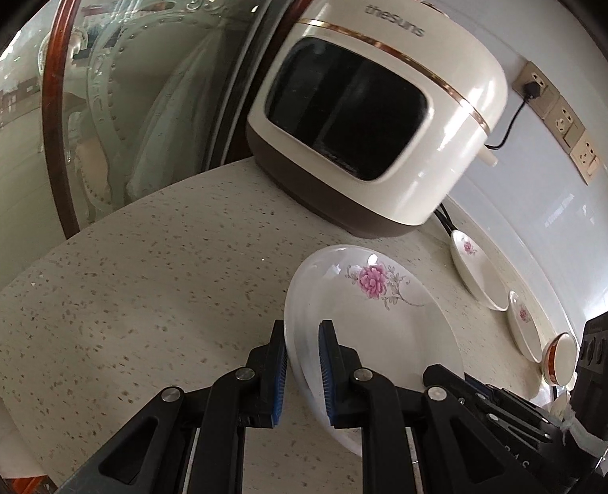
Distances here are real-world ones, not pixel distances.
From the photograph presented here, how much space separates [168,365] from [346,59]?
20.3 cm

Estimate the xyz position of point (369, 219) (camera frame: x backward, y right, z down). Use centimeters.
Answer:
(-19.1, 5.3, -2.3)

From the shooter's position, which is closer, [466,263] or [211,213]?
[211,213]

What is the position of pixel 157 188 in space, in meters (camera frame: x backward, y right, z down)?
(-0.455, -0.323, -0.134)

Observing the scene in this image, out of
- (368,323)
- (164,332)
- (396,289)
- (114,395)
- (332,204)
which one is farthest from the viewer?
(332,204)

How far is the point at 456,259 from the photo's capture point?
0.28 meters

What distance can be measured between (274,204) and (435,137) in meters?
0.14

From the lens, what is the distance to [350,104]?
138mm

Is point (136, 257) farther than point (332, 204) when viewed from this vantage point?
No

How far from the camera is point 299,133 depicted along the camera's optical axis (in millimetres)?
164

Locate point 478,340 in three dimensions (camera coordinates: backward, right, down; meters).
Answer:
(-0.213, 0.204, 0.105)

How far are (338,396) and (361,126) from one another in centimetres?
15.0

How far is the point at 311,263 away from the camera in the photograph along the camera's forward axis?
0.14m

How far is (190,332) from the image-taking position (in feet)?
0.35

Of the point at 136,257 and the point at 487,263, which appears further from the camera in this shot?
the point at 487,263

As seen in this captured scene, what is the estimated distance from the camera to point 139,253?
12.1cm

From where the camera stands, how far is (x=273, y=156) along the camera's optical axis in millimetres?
192

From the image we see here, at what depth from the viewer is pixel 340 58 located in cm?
12.4

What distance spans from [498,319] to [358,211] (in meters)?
0.30

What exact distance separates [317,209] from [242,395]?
167 millimetres

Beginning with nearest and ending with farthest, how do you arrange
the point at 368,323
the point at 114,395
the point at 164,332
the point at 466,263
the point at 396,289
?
the point at 114,395
the point at 164,332
the point at 368,323
the point at 396,289
the point at 466,263

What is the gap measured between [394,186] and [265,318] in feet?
0.41

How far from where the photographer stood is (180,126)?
15.36 inches
